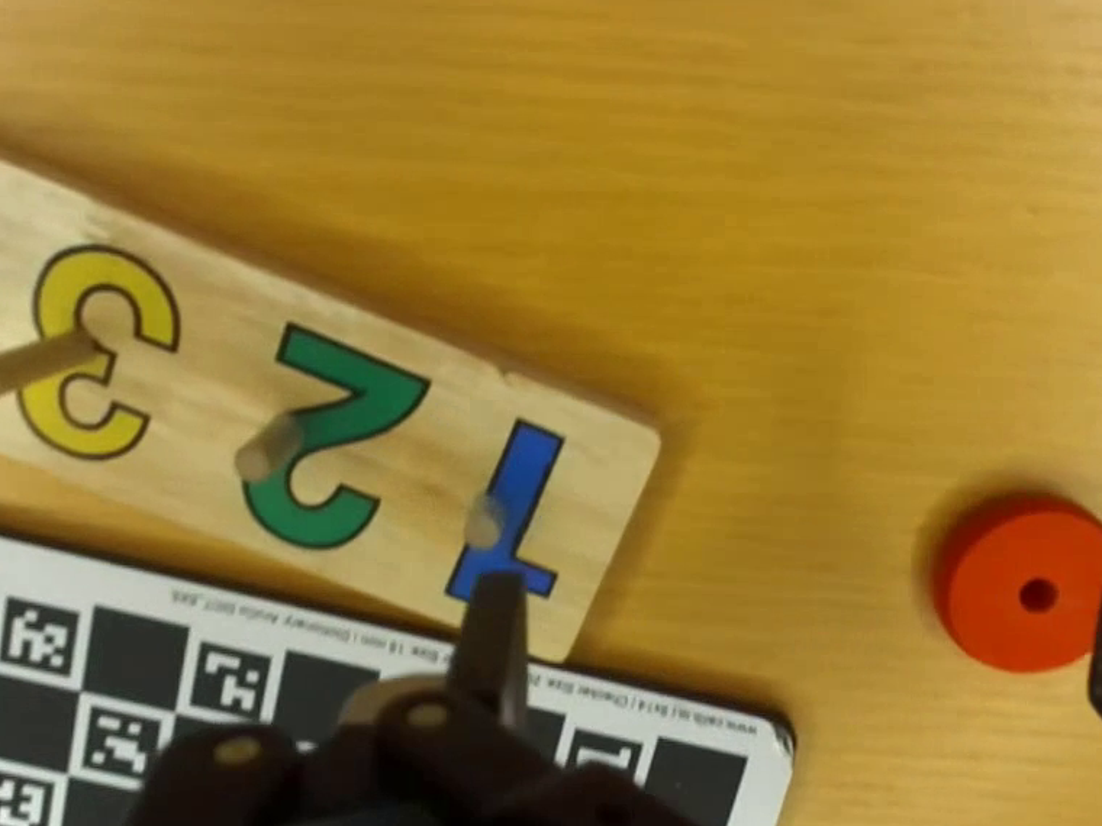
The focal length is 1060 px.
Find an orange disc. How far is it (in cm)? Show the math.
Position in the image: (1031, 557)
Opposite edges: (987, 662), (1058, 499)
Apparent size = √((1058 - 987)² + (662 - 499)²) = 178 px
True size ≈ 3.7 cm
Depth = focal length · true size / apparent size = 1060 · 3.7 / 178 = 22.0 cm
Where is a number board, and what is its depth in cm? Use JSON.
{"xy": [25, 264], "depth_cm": 19.5}
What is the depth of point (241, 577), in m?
0.223
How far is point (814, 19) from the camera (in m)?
0.189
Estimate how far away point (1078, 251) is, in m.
0.200
